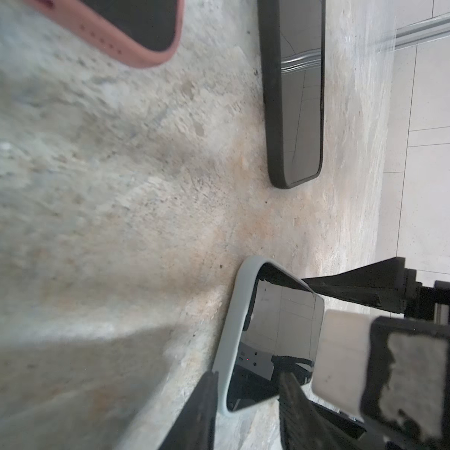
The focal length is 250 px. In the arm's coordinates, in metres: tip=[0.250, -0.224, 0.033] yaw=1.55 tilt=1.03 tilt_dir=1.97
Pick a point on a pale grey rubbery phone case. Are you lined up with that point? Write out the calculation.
Pale grey rubbery phone case: at (223, 364)
Spot straight below the gripper: (192, 361)
Offset right in the picture ≈ 0.014 m
Offset up in the picture ≈ -0.007 m
Picture right, in the arm's axes = (cos(yaw), sin(yaw)) = (cos(1.55), sin(1.55)) = (0.021, 1.000)
Picture up, in the arm's axes = (-sin(yaw), cos(yaw)) = (-1.000, 0.021)
Move = offset right × picture right + offset up × picture up = 0.014 × (0.021, 1.000) + (-0.007) × (-1.000, 0.021) = (0.007, 0.014) m
New position = tip + move = (0.250, -0.224) + (0.007, 0.014) = (0.257, -0.210) m
Distance to move = √(0.007² + 0.014²) = 0.016 m
Lined up (within 0.02 m)? 0.016 < 0.02, so yes
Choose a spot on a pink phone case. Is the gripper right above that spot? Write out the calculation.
Pink phone case: at (113, 42)
Spot straight below the gripper: (192, 361)
Offset right in the picture ≈ -0.034 m
Offset up in the picture ≈ 0.100 m
Picture right, in the arm's axes = (cos(yaw), sin(yaw)) = (cos(1.55), sin(1.55)) = (0.021, 1.000)
Picture up, in the arm's axes = (-sin(yaw), cos(yaw)) = (-1.000, 0.021)
Move = offset right × picture right + offset up × picture up = -0.034 × (0.021, 1.000) + 0.100 × (-1.000, 0.021) = (-0.101, -0.032) m
New position = tip + move = (0.250, -0.224) + (-0.101, -0.032) = (0.149, -0.256) m
Distance to move = √((-0.101)² + (-0.032)²) = 0.106 m
Lined up (within 0.02 m)? 0.106 ≥ 0.02, so no
